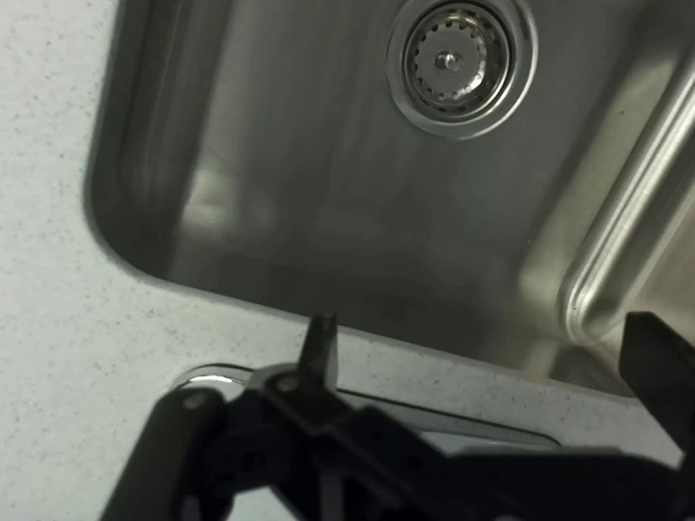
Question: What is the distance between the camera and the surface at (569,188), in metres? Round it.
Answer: Looks like 0.43 m.

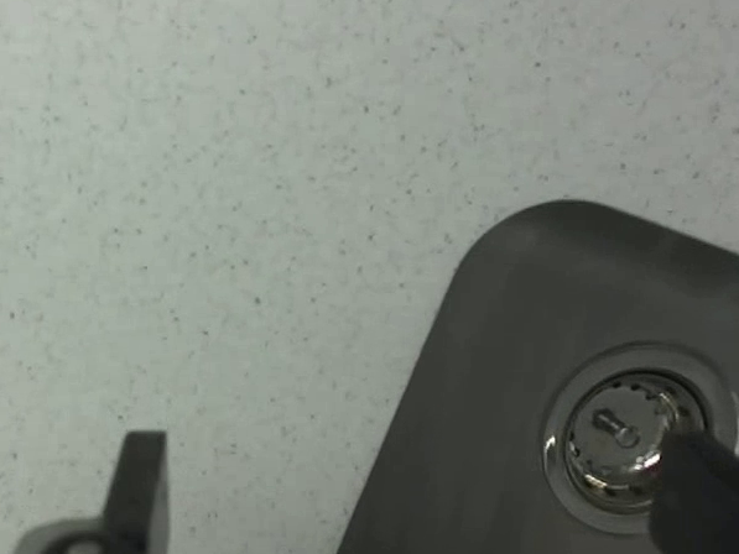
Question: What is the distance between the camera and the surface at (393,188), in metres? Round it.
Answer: Looks like 0.33 m.

